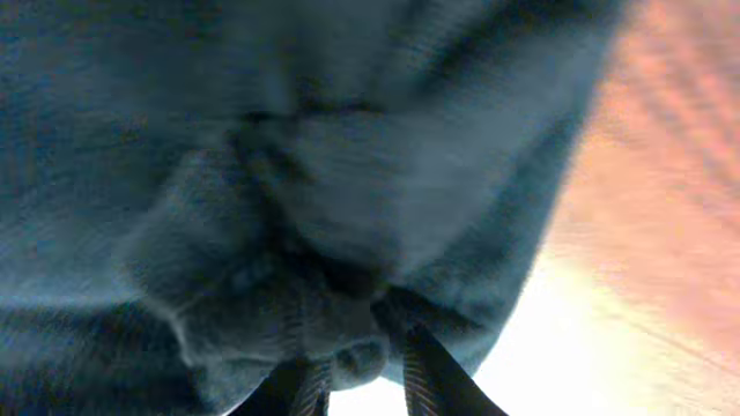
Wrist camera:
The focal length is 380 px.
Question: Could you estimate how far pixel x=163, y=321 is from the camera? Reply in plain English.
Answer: Along the camera's viewing axis, pixel x=163, y=321 is 12.5 cm out.

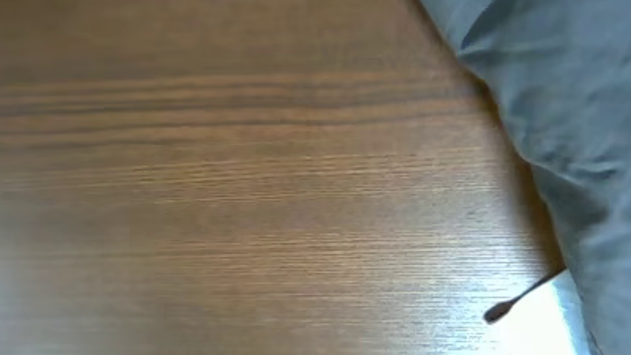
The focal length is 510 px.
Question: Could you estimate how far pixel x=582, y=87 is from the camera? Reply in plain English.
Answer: Along the camera's viewing axis, pixel x=582, y=87 is 23.4 cm out.

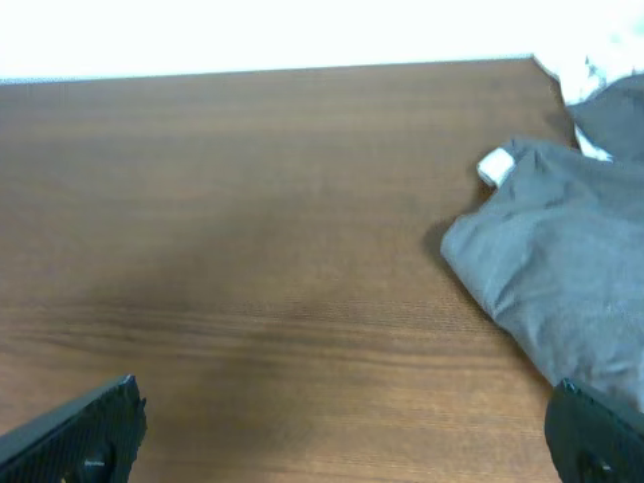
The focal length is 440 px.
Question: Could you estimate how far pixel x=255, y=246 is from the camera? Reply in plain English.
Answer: Along the camera's viewing axis, pixel x=255, y=246 is 38.6 cm out.

